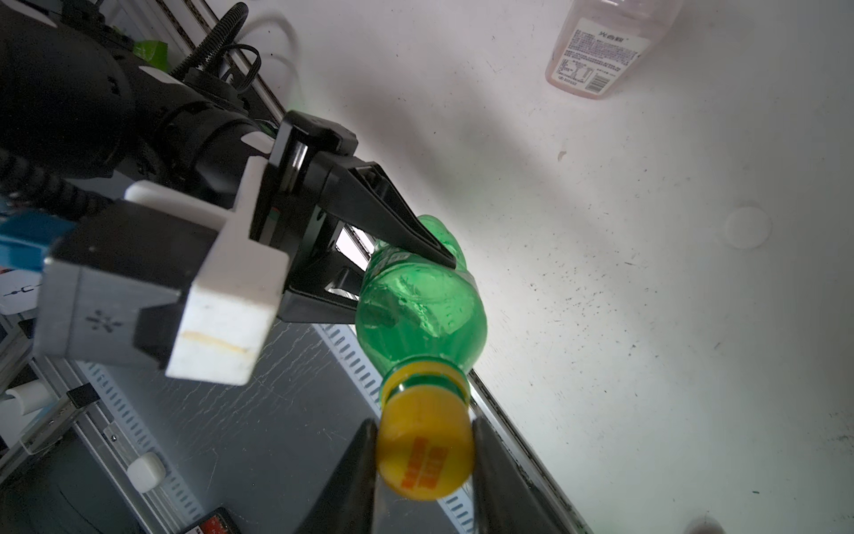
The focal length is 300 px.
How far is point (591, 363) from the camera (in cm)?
34.2
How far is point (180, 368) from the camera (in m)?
0.080
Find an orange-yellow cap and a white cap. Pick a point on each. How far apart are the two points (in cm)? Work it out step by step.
Orange-yellow cap: pixel (423, 450), depth ~ 7.9 cm
White cap: pixel (745, 227), depth ~ 30.0 cm
Difference across the image ~ 33.3 cm
Depth difference = 30.0 - 7.9 = 22.1 cm
Straight-line distance = sqrt(difference across the image**2 + depth difference**2) = sqrt(33.3**2 + 22.1**2) = 40.0 cm
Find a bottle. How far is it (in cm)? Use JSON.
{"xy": [420, 305], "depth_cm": 12.9}
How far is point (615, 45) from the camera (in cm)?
22.4
